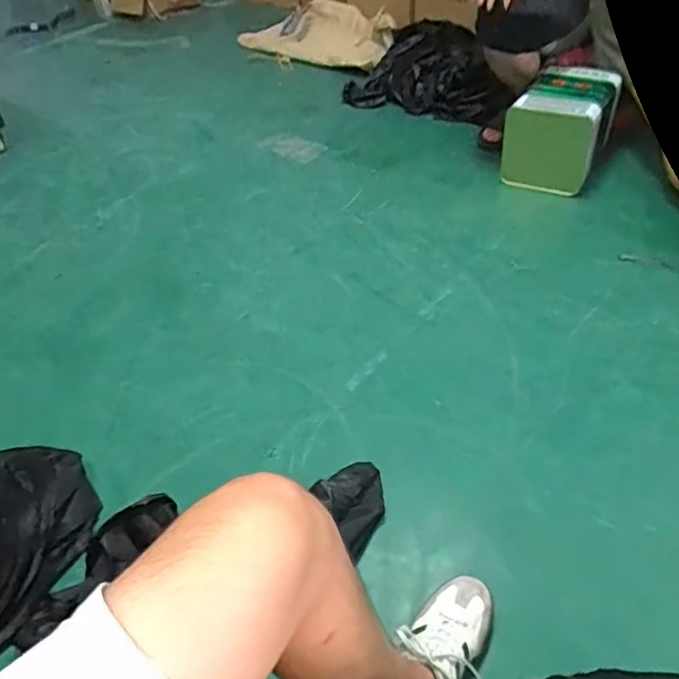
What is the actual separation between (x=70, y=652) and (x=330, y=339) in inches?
37.30

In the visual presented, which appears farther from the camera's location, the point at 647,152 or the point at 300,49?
the point at 300,49

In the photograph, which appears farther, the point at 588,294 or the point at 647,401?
the point at 588,294

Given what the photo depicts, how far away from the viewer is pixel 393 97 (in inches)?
83.11

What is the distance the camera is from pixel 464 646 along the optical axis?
2.604ft

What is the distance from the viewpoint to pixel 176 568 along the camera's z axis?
0.434 meters

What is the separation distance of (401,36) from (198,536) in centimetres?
222.0

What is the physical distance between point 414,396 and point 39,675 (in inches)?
33.89

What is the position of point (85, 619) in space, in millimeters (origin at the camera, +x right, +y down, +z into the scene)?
(-185, 204, 431)

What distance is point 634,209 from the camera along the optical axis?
1.578 metres

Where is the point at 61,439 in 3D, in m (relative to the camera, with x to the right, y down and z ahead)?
(-0.559, 0.200, 1.186)

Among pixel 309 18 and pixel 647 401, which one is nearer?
pixel 647 401

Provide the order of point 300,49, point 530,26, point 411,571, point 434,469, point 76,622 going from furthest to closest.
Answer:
point 300,49, point 530,26, point 434,469, point 411,571, point 76,622

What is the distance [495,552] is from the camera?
949 mm

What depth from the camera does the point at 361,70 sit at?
231.0 cm

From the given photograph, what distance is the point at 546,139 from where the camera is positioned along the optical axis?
1.604 metres

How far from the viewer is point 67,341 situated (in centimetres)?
139.9

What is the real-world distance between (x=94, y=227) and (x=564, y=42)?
4.877 feet

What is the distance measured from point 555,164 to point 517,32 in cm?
35.8

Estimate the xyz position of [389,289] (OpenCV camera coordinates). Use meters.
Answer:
(0.119, -0.119, 1.408)

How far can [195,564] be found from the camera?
1.430 feet

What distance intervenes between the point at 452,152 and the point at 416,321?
2.732ft

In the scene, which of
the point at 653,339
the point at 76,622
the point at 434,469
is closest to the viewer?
the point at 76,622
